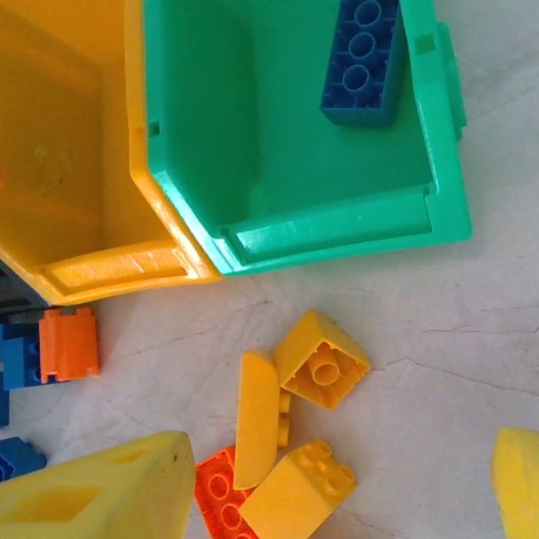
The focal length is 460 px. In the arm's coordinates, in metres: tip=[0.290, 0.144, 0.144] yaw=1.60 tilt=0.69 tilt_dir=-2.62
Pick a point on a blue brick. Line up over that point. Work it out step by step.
Blue brick: pixel (369, 48)
Going straight down, the gripper lands at: (444, 391)
Error right in the picture: about -0.025 m
Error up in the picture: about 0.165 m
Picture right, in the arm's axes = (cos(yaw), sin(yaw)) = (cos(1.60), sin(1.60)) = (-0.029, 1.000)
Picture up, in the arm's axes = (-sin(yaw), cos(yaw)) = (-1.000, -0.029)
Move = error right * picture right + error up * picture up = -0.025 * (-0.029, 1.000) + 0.165 * (-1.000, -0.029) = (-0.164, -0.030) m
New position = tip + move = (0.290, 0.144) + (-0.164, -0.030) = (0.126, 0.114) m
Length of the move = sqrt((-0.164)^2 + (-0.030)^2) = 0.167 m
Lined up to begin with (within 0.02 m)? 0.167 >= 0.02, so no
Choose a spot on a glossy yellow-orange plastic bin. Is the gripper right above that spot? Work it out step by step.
Glossy yellow-orange plastic bin: pixel (87, 234)
Going straight down, the gripper lands at: (444, 391)
Error right in the picture: about -0.213 m
Error up in the picture: about 0.092 m
Picture right, in the arm's axes = (cos(yaw), sin(yaw)) = (cos(1.60), sin(1.60)) = (-0.029, 1.000)
Picture up, in the arm's axes = (-sin(yaw), cos(yaw)) = (-1.000, -0.029)
Move = error right * picture right + error up * picture up = -0.213 * (-0.029, 1.000) + 0.092 * (-1.000, -0.029) = (-0.086, -0.216) m
New position = tip + move = (0.290, 0.144) + (-0.086, -0.216) = (0.204, -0.072) m
Length of the move = sqrt((-0.086)^2 + (-0.216)^2) = 0.232 m
Lined up (within 0.02 m)? 0.232 >= 0.02, so no
